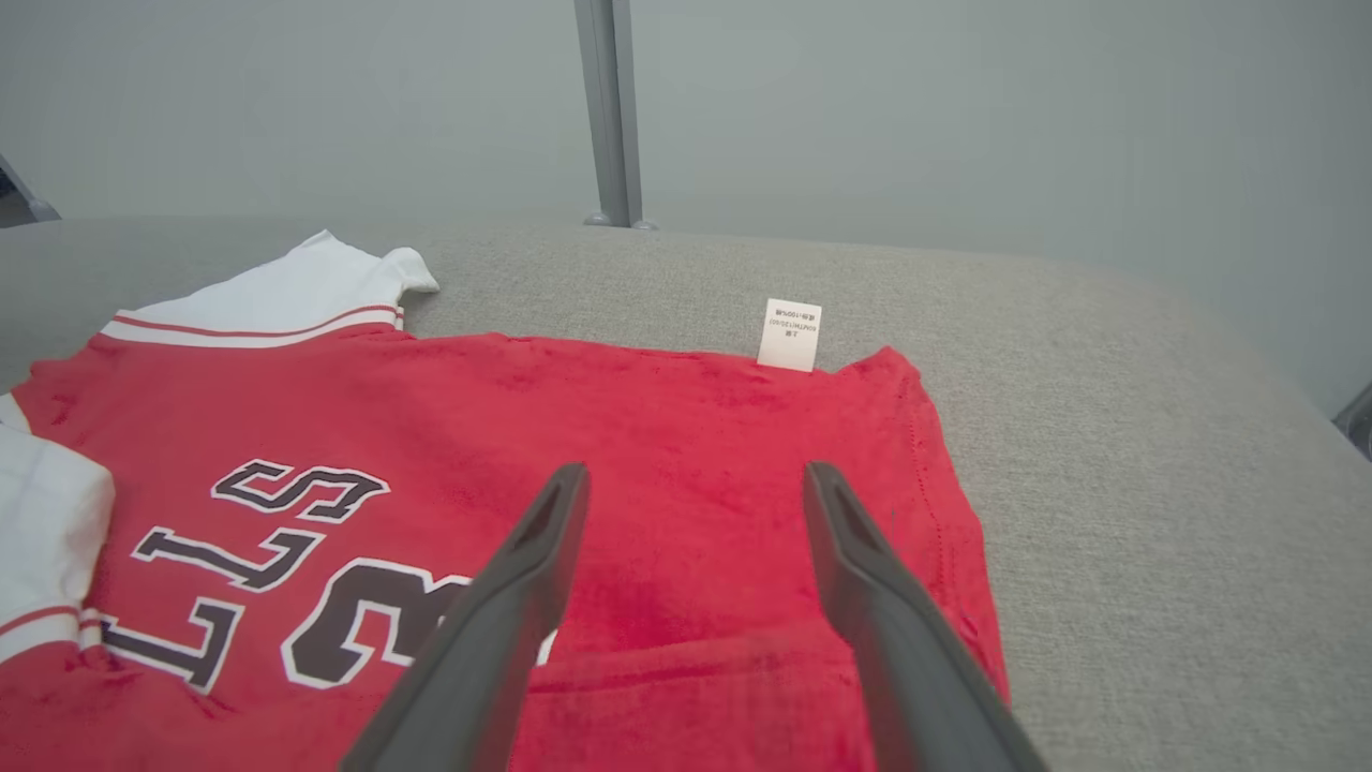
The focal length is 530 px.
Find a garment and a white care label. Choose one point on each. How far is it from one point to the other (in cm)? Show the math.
Garment: pixel (326, 451), depth: about 20.6 cm
White care label: pixel (793, 317), depth: about 23.6 cm
Difference in the image plane: about 19.9 cm
Depth difference = 23.6 - 20.6 = 3.0 cm
Total distance = sqrt(difference in the image plane^2 + depth difference^2) = sqrt(19.9^2 + 3.0^2) = 20.1 cm
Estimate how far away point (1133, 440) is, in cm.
22.9
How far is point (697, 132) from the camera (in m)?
0.579
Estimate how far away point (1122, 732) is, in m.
0.147
